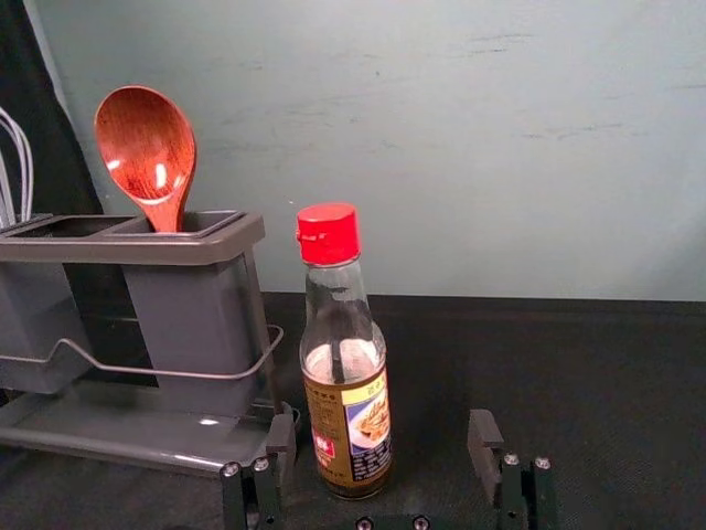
1. So how far away from us is the soy sauce bottle at (349,413) in this picture in meters? Answer in a sentence.
The depth of the soy sauce bottle at (349,413) is 0.237 meters.
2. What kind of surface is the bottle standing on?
It is standing on a black, textured surface in front of a pale wall.
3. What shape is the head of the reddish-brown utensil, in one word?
Oval
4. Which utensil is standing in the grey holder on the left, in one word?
Spoon
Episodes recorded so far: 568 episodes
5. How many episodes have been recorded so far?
So far, 568 episodes have been recorded.
